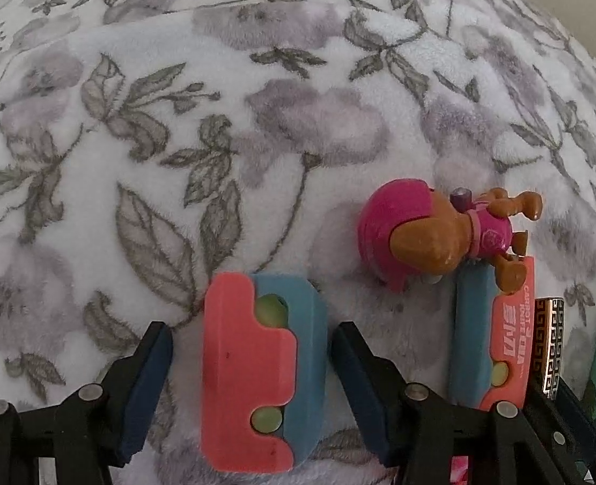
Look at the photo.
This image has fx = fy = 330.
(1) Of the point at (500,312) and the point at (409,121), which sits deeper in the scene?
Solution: point at (409,121)
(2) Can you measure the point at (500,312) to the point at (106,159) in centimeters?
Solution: 18.4
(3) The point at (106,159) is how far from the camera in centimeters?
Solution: 13.0
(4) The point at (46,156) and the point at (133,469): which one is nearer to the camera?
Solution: point at (133,469)
